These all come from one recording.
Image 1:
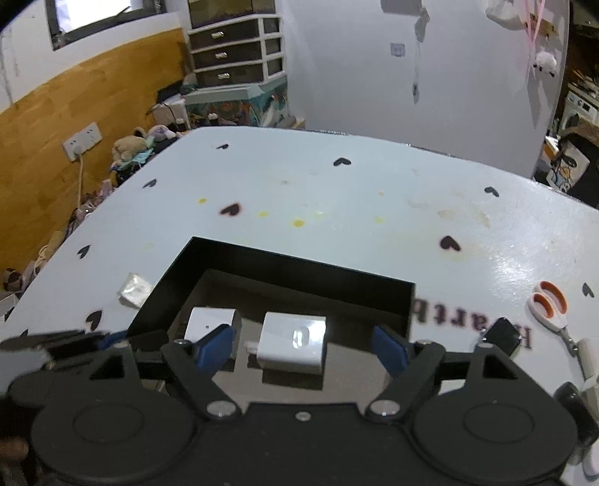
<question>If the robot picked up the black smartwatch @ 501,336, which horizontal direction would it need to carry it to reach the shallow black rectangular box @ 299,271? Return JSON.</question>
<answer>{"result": "left"}</answer>
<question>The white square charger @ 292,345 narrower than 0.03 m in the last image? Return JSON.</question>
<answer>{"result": false}</answer>
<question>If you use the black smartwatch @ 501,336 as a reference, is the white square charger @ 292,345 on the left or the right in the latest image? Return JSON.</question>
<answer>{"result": "left"}</answer>
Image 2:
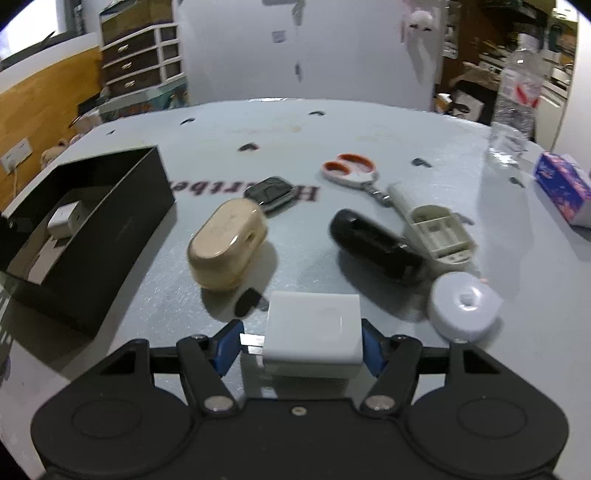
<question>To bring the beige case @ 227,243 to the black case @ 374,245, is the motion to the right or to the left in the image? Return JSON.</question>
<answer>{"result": "right"}</answer>
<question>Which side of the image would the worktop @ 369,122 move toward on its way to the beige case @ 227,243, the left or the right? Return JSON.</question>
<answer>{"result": "left"}</answer>
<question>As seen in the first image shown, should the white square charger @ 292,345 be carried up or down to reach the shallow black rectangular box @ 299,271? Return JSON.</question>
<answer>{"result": "up"}</answer>
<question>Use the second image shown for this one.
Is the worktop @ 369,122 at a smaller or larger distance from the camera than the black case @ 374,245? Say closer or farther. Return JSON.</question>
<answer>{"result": "farther"}</answer>
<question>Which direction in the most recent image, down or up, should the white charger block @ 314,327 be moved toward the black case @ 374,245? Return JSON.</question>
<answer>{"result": "up"}</answer>
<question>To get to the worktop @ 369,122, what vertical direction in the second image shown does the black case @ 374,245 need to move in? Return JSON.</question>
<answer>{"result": "up"}</answer>
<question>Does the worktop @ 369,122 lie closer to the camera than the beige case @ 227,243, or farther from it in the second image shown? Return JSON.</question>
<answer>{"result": "farther"}</answer>
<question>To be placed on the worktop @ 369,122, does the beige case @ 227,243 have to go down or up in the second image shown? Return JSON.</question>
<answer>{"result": "up"}</answer>
